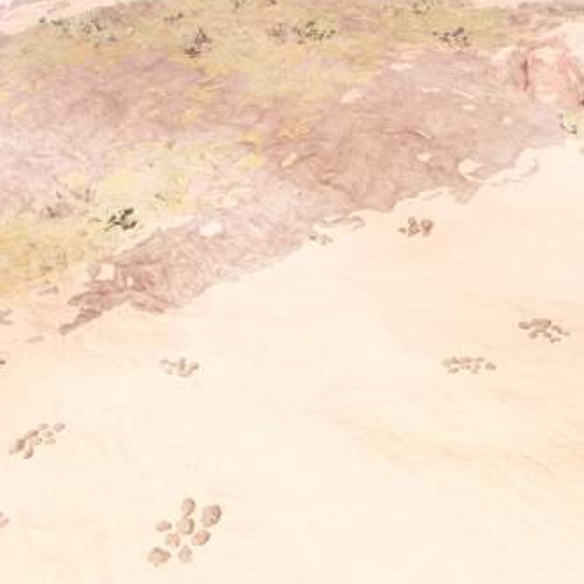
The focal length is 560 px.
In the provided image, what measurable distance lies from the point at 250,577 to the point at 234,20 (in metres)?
19.6

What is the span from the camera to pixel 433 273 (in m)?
10.8

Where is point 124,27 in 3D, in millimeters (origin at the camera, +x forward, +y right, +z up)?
(18270, -5557, 8612)

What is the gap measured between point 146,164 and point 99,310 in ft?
16.1

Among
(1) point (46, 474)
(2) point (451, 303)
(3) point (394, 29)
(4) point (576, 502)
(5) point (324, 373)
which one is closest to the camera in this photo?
(4) point (576, 502)

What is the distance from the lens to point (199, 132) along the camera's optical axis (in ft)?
47.1

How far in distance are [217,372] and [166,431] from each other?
4.71 feet

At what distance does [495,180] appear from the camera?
14054 mm

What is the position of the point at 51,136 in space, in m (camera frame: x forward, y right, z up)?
(13.61, -6.02, 3.87)

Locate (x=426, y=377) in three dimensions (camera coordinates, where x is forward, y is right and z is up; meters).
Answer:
(7.51, 1.70, -1.12)

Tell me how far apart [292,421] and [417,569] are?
8.08 ft

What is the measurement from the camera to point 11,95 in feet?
47.4

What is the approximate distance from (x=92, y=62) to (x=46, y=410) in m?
12.1

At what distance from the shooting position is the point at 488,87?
705 inches

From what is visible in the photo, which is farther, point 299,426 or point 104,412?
point 104,412

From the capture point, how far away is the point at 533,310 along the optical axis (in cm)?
902

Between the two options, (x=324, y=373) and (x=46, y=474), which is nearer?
(x=46, y=474)

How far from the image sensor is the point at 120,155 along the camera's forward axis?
13.6m

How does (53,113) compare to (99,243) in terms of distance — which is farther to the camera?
(53,113)

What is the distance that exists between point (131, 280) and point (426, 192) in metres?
7.20

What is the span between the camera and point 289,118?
47.9 ft

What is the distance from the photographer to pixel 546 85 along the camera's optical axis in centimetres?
1816

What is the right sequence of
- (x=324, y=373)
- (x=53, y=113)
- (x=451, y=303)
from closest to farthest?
1. (x=324, y=373)
2. (x=451, y=303)
3. (x=53, y=113)
